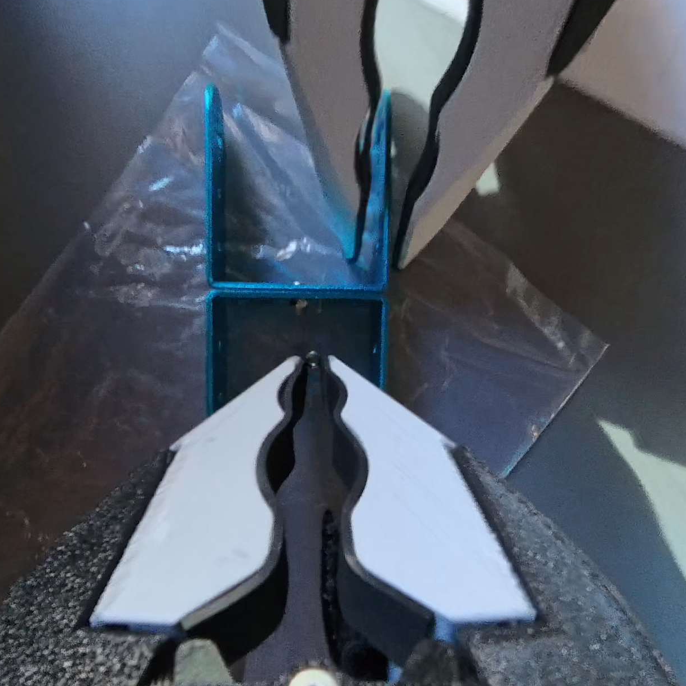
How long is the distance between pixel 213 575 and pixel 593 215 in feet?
0.591

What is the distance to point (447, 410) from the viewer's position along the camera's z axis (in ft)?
0.558

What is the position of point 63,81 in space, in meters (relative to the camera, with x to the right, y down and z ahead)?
(-0.098, -0.088, 0.167)

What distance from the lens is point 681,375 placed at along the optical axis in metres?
0.179

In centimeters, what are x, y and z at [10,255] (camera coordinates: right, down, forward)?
(-11.8, -2.9, 15.9)

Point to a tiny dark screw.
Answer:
[310,357]

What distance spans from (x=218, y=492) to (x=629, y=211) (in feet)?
0.590

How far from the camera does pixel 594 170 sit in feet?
0.599

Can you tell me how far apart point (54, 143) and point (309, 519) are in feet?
0.528

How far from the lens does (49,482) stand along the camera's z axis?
15.3 cm

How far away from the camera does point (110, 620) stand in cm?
5.7

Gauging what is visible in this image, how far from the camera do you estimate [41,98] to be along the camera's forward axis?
0.165 meters

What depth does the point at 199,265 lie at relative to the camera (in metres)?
0.166

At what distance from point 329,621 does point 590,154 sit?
19.8cm

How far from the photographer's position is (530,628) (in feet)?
0.194
